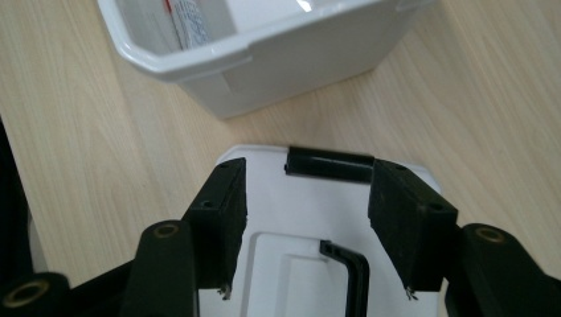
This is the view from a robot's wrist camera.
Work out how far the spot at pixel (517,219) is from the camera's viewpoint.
0.244 m.

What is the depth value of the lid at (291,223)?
0.232 m.

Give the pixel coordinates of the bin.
(265,60)

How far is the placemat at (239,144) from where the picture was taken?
I can't find the placemat in this picture.

